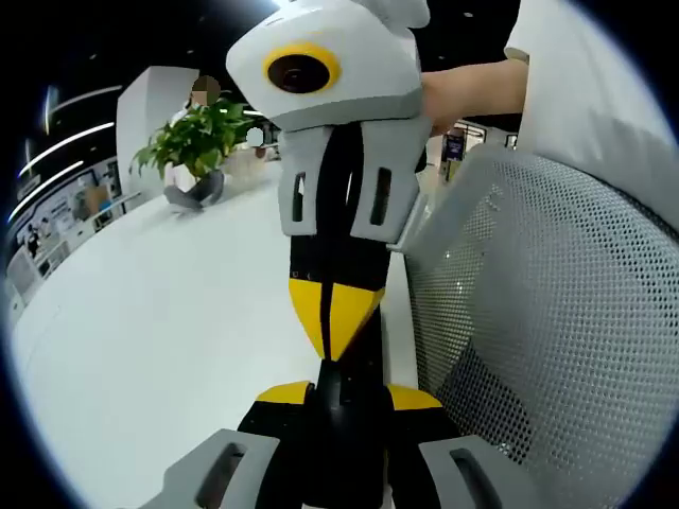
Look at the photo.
Question: From where the camera stands, is the spot at <479, 226> or the spot at <379, 168> closer?
Answer: the spot at <379, 168>

Question: Which one is closer up, the spot at <244, 121> or the spot at <229, 344>?
Answer: the spot at <229, 344>

Question: Tell me the distance between the camera and the spot at <394, 199>.
Answer: 10 centimeters

